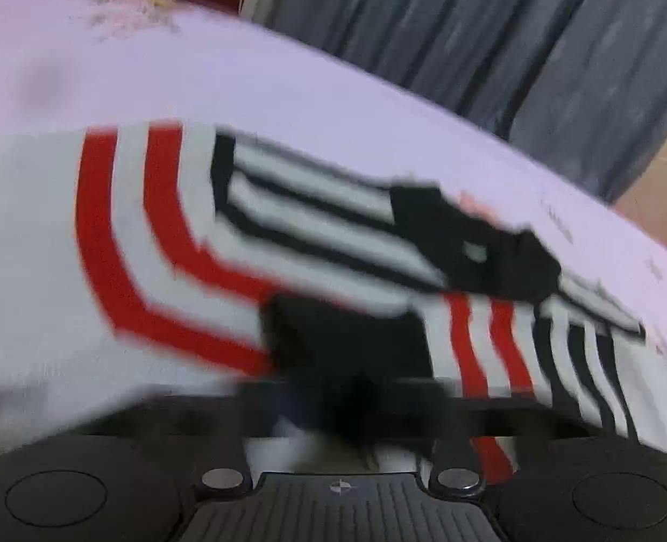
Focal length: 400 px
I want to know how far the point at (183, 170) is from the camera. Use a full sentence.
Looking through the camera, the point at (183, 170) is about 20.6cm away.
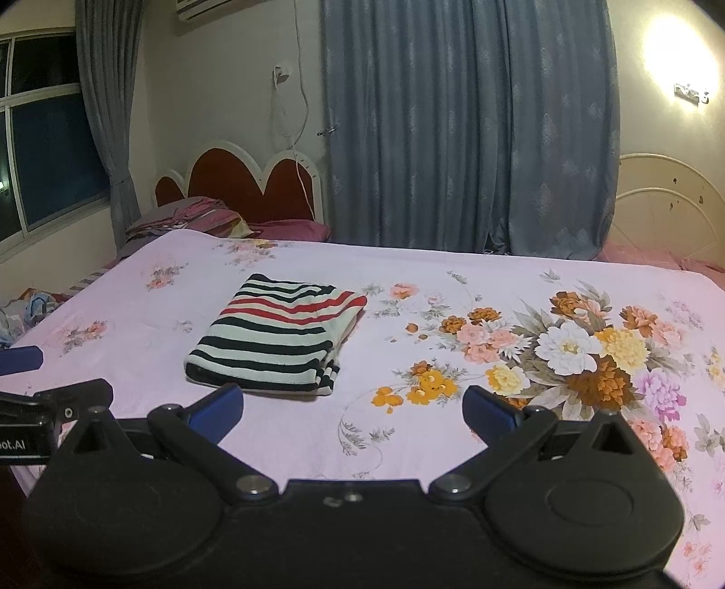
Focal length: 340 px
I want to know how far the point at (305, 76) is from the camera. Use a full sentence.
Looking through the camera, the point at (305, 76) is about 161.9cm away.
